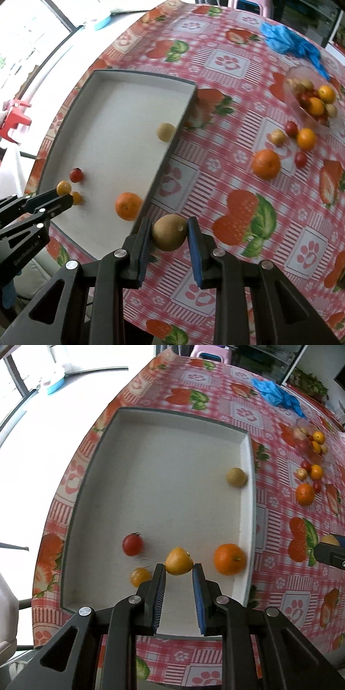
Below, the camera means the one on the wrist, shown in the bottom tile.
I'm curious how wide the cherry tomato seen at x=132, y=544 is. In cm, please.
Roughly 2.5 centimeters
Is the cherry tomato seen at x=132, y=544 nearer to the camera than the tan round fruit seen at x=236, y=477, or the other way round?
The cherry tomato
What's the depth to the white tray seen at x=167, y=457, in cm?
Roughly 22.5 centimeters
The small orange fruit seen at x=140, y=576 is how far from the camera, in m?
Roughly 0.170 meters
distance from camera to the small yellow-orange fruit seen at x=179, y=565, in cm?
Roughly 11.5 centimeters
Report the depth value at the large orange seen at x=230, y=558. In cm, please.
Roughly 17.5 centimeters
